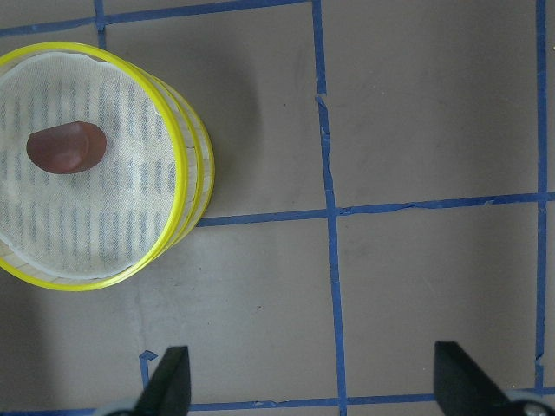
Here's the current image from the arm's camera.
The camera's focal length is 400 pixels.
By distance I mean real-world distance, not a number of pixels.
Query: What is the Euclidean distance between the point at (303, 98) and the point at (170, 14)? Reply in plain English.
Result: The real-world distance between the point at (303, 98) and the point at (170, 14) is approximately 0.173 meters.
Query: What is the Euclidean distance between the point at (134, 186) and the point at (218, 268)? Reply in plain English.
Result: The real-world distance between the point at (134, 186) and the point at (218, 268) is approximately 0.150 meters.
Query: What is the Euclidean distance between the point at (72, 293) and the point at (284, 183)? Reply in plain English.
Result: The real-world distance between the point at (72, 293) and the point at (284, 183) is approximately 0.297 meters.
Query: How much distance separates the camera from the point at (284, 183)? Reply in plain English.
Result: The distance between the camera and the point at (284, 183) comes out to 0.465 meters.
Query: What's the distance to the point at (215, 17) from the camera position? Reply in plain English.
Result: In this image, the depth of the point at (215, 17) is roughly 0.443 meters.
